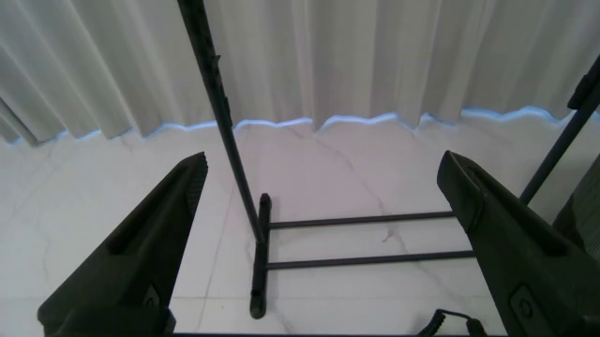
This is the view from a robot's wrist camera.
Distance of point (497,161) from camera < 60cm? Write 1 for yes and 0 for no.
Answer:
0
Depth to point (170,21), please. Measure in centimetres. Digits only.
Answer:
108.7
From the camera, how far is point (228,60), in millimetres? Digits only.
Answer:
1203
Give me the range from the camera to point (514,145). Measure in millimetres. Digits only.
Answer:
1179
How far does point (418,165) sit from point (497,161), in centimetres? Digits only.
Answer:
28.9
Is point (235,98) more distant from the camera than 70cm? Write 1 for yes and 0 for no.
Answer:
1
